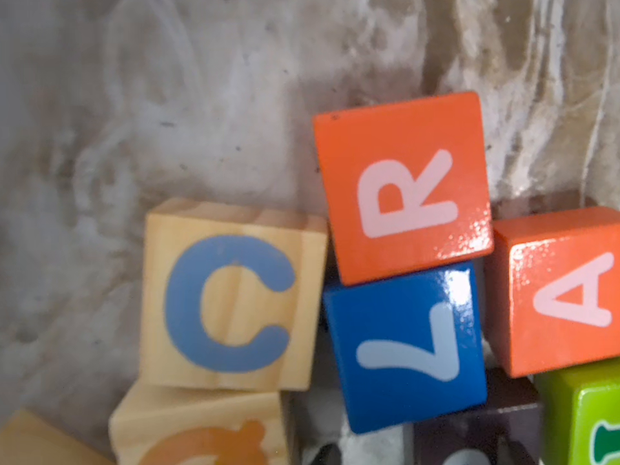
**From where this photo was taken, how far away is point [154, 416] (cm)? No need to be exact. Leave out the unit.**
9

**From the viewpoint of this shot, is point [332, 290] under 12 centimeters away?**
Yes.

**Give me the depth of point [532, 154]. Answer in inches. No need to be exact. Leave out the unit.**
3

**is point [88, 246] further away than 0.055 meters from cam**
Yes.

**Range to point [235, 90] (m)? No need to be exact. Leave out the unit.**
0.09

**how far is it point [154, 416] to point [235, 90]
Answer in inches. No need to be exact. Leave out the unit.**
2

